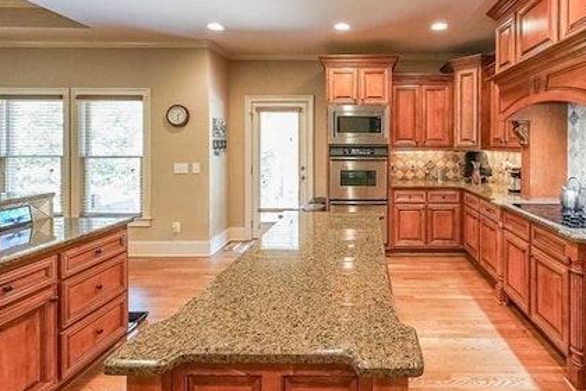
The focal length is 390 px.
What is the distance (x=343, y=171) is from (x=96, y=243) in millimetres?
2973

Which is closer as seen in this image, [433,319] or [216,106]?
[433,319]

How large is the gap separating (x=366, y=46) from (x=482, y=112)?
67.9 inches

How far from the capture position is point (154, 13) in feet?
12.8

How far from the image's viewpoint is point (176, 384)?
44.2 inches

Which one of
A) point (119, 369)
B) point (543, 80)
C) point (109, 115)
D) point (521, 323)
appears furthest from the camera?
point (109, 115)

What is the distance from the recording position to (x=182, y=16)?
12.9 feet

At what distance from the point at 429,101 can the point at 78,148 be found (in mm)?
4555

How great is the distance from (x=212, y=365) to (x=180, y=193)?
4377mm

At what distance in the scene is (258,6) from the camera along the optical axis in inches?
138

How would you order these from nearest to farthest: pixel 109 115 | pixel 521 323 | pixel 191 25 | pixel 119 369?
pixel 119 369, pixel 521 323, pixel 191 25, pixel 109 115

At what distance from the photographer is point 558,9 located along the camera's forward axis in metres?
2.16

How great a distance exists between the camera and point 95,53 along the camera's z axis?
5168 millimetres

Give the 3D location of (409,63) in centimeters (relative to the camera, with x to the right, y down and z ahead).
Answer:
(173, -195, 536)

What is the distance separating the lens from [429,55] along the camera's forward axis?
5.25 metres

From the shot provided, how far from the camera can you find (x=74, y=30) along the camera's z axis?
182 inches

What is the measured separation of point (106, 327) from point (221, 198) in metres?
2.90

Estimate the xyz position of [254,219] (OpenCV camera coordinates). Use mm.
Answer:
(-526, 338, 5966)

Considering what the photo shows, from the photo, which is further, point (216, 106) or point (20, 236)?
point (216, 106)

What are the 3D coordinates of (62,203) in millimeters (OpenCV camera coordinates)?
(-2857, 58, 5420)

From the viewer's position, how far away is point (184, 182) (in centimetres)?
526

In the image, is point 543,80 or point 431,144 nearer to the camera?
point 543,80

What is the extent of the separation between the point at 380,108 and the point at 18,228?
12.2 feet
